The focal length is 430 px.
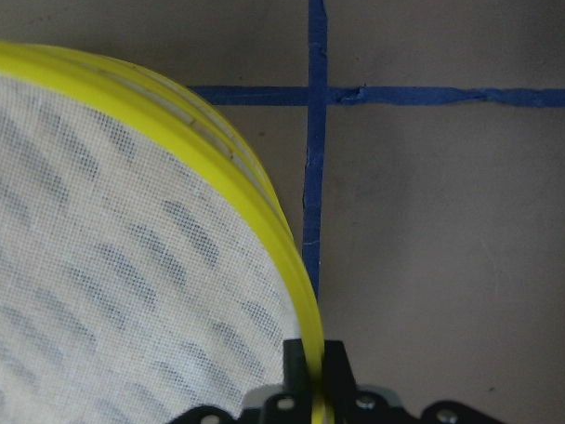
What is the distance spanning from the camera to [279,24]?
0.223 metres

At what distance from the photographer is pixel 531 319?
27.2 cm

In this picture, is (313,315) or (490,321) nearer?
(313,315)

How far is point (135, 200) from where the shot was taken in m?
0.146

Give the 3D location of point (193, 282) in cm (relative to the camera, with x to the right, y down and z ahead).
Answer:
(-3.3, 2.6, 15.9)

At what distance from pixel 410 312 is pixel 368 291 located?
0.100 feet

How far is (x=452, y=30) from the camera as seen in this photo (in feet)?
0.742

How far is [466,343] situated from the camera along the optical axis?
275 mm

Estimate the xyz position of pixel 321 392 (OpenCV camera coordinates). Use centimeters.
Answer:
(1.3, 6.0, 14.3)

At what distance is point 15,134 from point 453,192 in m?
0.215

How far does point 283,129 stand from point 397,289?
0.119 m

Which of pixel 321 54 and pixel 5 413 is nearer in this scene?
pixel 5 413

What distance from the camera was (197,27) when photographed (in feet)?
0.729

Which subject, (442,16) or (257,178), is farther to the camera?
(442,16)

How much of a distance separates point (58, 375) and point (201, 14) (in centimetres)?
17.9

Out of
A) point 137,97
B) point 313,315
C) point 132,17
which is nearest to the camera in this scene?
point 137,97

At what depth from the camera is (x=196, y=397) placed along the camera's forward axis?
0.564ft

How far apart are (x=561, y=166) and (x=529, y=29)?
79 mm

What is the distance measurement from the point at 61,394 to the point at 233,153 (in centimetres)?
11.7

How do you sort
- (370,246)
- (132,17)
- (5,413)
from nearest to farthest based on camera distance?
(5,413) → (132,17) → (370,246)

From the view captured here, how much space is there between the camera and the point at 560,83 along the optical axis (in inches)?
9.25

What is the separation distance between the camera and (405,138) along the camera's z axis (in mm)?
240

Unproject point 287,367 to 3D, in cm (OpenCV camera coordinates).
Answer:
(0.2, 4.9, 13.6)
